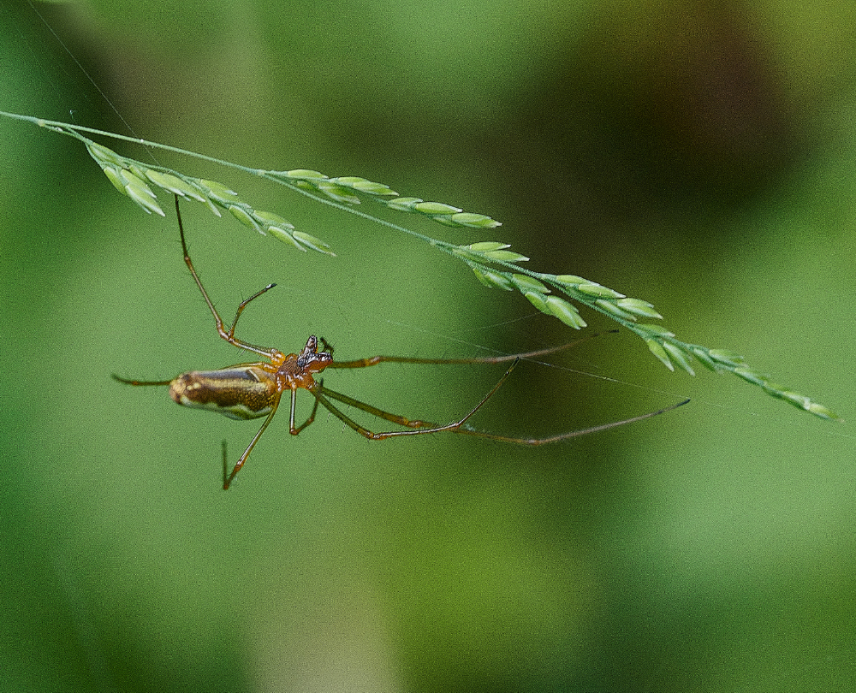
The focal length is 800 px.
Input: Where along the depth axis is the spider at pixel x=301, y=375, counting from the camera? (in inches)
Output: 1.9in
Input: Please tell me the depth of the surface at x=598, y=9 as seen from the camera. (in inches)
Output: 2.1in
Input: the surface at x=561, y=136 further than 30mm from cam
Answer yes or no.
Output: Yes
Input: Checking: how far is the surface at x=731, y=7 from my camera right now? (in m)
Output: 0.055m
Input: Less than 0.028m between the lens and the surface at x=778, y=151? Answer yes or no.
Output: No
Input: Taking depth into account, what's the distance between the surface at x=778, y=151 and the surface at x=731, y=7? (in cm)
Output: 1.1cm
